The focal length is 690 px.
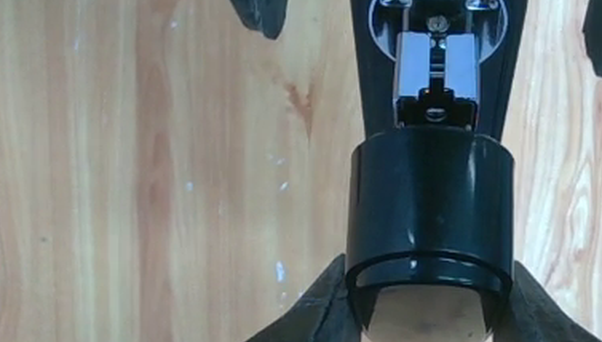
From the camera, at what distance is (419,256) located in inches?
4.25

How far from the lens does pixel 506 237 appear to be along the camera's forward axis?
0.365 feet

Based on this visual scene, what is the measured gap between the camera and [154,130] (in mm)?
313

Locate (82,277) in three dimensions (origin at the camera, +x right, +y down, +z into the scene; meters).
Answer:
(-0.092, 0.046, 0.319)

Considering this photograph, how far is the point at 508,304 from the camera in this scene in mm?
109

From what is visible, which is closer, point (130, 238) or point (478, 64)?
point (478, 64)

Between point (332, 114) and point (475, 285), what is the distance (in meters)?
0.21

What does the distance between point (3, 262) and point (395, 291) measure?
0.25m

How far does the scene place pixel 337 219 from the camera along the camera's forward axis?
0.31m

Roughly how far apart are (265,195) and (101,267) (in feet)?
0.25

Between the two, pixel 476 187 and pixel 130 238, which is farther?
pixel 130 238

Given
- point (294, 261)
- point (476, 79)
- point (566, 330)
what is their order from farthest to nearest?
point (294, 261) > point (476, 79) > point (566, 330)

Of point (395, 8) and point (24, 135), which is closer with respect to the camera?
point (395, 8)

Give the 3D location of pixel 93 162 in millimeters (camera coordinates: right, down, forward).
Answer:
(-86, -3, 315)

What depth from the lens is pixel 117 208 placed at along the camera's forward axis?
1.037ft

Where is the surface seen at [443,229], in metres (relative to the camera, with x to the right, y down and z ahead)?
(0.022, 0.009, 0.107)

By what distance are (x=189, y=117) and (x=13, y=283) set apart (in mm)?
103

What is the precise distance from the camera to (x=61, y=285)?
31.9 centimetres

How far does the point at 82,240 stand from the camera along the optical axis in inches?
12.51

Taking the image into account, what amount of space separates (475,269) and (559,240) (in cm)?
21.9

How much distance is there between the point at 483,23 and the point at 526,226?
19.6cm

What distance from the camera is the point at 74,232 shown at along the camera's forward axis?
12.51 inches

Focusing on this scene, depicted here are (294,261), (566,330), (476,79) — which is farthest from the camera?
(294,261)
